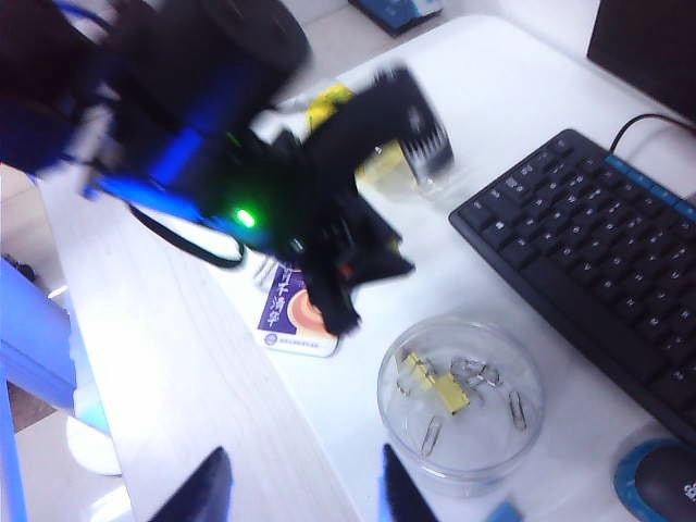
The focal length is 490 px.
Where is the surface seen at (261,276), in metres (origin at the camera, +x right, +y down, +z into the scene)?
(-0.082, 0.015, 0.438)

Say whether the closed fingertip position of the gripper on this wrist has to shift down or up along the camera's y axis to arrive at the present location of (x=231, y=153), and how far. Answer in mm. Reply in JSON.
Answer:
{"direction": "up", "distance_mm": 86}

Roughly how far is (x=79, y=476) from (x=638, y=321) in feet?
4.534

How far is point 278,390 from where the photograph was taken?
1.437 ft

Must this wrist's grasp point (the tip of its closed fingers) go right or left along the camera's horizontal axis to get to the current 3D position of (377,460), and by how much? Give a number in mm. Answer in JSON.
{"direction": "right", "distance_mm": 25}

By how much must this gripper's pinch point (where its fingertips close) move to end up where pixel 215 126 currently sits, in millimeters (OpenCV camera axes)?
(-47, -91, 104)

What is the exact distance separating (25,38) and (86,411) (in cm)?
66.0

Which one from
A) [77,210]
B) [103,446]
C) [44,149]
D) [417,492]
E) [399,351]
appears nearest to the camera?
[417,492]

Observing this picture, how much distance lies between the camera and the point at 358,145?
0.811 ft

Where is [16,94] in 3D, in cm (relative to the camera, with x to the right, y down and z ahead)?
(-12.1, -5.9, 17.8)

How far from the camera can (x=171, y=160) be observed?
0.211m

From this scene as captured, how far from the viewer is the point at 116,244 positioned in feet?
1.835

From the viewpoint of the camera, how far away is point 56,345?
1052 mm

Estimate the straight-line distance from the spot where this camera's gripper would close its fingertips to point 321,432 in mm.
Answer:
275

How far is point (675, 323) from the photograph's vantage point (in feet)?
1.111

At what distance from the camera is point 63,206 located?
0.606 meters

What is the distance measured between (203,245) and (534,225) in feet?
0.983

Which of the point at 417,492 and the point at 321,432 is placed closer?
the point at 417,492

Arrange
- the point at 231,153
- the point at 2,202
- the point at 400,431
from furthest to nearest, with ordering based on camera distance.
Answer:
the point at 2,202
the point at 400,431
the point at 231,153

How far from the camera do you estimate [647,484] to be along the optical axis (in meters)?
0.279

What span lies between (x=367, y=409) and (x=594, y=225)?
227 mm

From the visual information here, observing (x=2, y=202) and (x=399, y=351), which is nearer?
(x=399, y=351)

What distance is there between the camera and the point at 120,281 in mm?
528

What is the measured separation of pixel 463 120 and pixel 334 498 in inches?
15.05

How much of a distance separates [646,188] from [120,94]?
0.384 m

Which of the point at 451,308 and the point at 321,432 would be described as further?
the point at 451,308

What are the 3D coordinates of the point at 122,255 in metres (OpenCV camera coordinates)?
(-0.256, -0.005, 0.549)
